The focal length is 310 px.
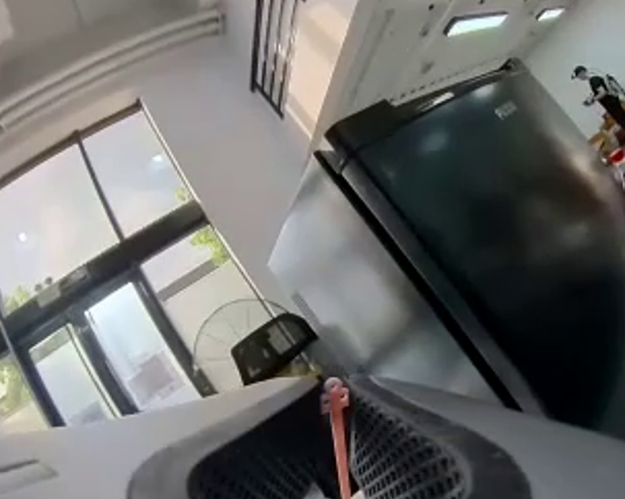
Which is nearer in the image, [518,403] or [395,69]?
[518,403]

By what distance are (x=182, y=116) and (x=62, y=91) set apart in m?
1.504

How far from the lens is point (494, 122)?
27.3 centimetres

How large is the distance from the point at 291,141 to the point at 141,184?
5.830 ft

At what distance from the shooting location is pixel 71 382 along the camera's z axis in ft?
8.638

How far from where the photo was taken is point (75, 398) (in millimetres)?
2599

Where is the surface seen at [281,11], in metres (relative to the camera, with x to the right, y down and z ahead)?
(-0.309, -2.120, 2.340)

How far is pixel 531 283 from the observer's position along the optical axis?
219mm

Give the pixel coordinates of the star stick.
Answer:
[343,471]

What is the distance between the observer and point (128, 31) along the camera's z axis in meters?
3.145

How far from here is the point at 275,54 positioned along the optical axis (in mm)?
2833

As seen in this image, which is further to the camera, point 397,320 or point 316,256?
point 316,256

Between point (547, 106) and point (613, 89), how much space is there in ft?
17.090

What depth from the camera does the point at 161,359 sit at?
112.95 inches

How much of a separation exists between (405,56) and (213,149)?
2298mm

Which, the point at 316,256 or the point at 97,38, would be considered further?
the point at 97,38

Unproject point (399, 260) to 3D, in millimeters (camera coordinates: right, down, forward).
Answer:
(67, 9, 235)

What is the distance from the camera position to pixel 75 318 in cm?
280.0
